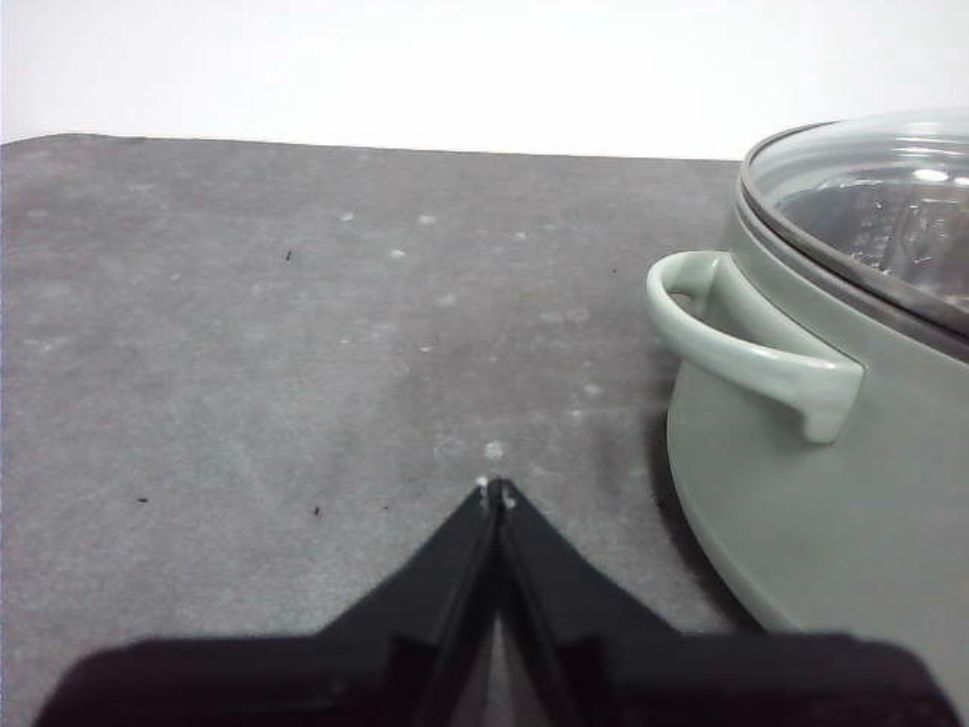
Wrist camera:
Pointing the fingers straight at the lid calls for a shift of 6.3 inches right and 1.4 inches up.
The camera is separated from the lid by 11.7 inches.
